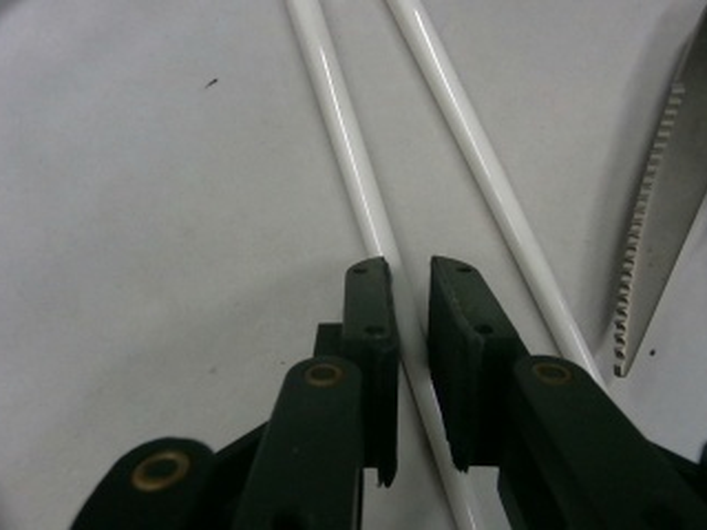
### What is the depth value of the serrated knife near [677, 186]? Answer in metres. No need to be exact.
Close to 0.11 meters.

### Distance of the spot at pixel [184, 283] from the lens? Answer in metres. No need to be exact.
Maybe 0.11 meters.

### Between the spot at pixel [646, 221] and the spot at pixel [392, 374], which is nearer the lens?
The spot at pixel [392, 374], by the look of it.

